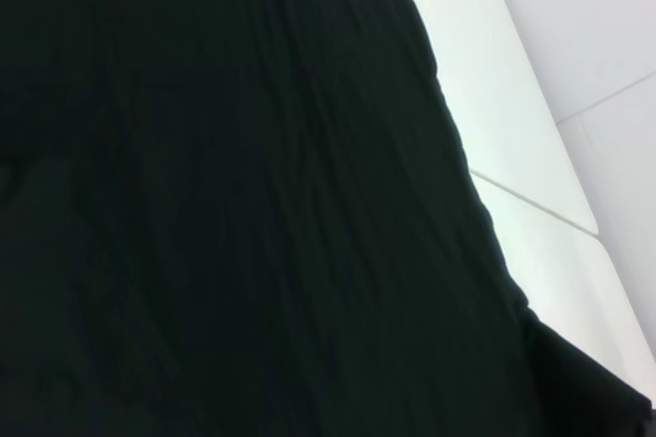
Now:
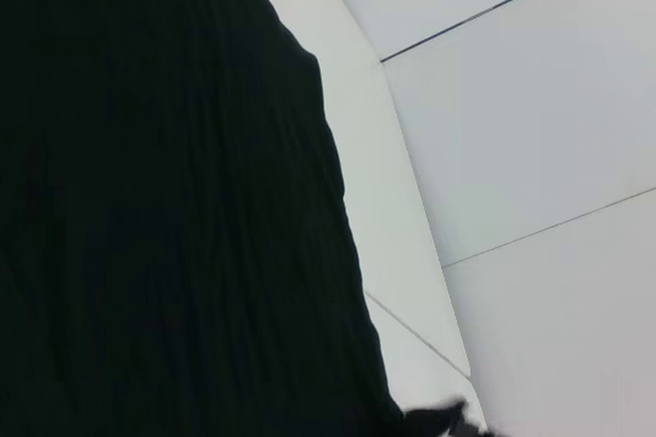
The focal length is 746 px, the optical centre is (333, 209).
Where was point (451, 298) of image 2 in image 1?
[570, 156]
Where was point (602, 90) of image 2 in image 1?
out of view
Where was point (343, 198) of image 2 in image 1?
[436, 75]
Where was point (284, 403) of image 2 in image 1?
[395, 309]
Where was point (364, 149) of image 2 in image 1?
[455, 12]
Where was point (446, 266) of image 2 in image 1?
[561, 122]
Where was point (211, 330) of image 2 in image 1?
[309, 252]
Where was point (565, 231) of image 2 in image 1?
out of view
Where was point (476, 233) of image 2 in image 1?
[591, 82]
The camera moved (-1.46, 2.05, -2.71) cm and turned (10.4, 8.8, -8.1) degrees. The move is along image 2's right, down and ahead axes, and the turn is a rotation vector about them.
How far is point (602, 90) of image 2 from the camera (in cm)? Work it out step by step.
Match in image 1: out of view, so can't triangulate
Depth ≈ 105.9 cm
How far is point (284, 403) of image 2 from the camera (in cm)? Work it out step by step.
Match in image 1: (395, 309)
Lens distortion: small
With the camera's turn undone = (395, 309) rotated by (-10.4, -8.8, 8.1) degrees = (255, 452)
Disparity in y = 452 - 403 = 49 px
Pixels from centre = 452 - 209 = 243 px
Depth = (focal length × move down - pixels from centre × move ahead) / disparity = (746 × 2.05 - 243 × (-2.71)) / 49 = (1529.3 - (-658.53)) / 49 = 2187.83 / 49 = 44.6 cm
